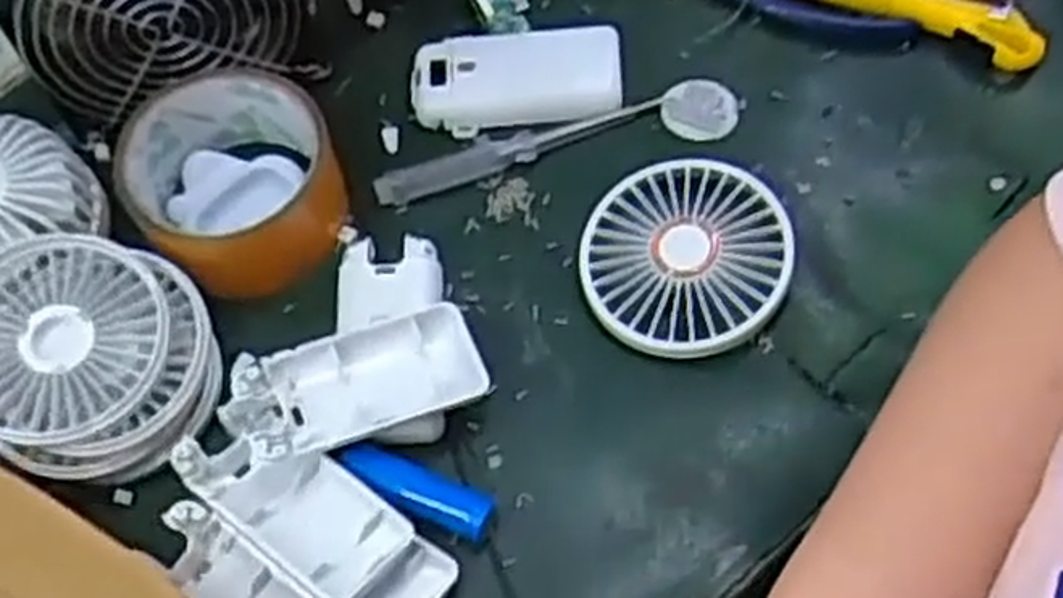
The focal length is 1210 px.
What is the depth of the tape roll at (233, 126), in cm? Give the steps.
Edge pixels: (112, 183), (346, 185)
Real size across the view ~ 10.0 cm
Apparent size = sqrt((346 - 112)**2 + (185 - 183)**2) = 234 px
Depth = focal length * real size / apparent size = 1210 * 10.0 / 234 = 51.7 cm
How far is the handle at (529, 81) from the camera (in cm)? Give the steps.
Edge pixels: (410, 91), (622, 74)
Real size across the view ~ 9.6 cm
Apparent size = sqrt((622 - 410)**2 + (91 - 74)**2) = 213 px
Depth = focal length * real size / apparent size = 1210 * 9.6 / 213 = 54.5 cm
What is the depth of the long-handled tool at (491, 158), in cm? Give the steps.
Edge pixels: (376, 179), (739, 103)
Real size across the view ~ 16.5 cm
Apparent size = sqrt((739 - 376)**2 + (179 - 103)**2) = 371 px
Depth = focal length * real size / apparent size = 1210 * 16.5 / 371 = 53.8 cm
